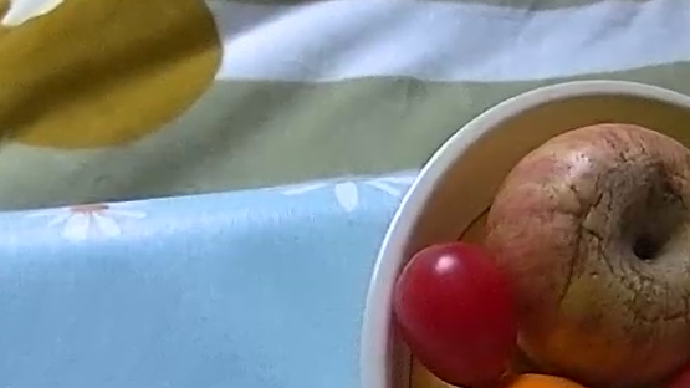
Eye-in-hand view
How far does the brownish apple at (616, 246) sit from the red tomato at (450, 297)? around 4.2 cm
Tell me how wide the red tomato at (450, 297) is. around 2.8 cm
